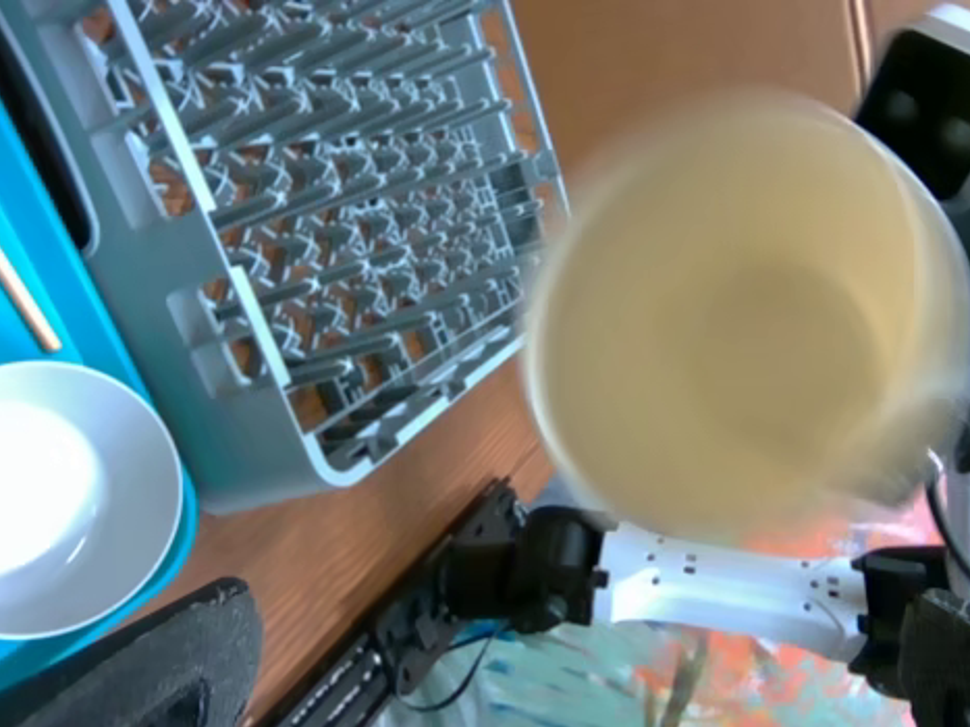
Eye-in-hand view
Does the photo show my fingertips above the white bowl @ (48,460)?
No.
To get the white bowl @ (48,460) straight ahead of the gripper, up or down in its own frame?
In gripper coordinates, pointing straight at the white bowl @ (48,460) requires the gripper to move down.
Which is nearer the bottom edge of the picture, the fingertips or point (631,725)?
Point (631,725) is closer to the bottom edge than the fingertips.
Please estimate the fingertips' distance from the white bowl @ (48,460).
Measured at the fingertips, my distance to the white bowl @ (48,460) is 350 mm.
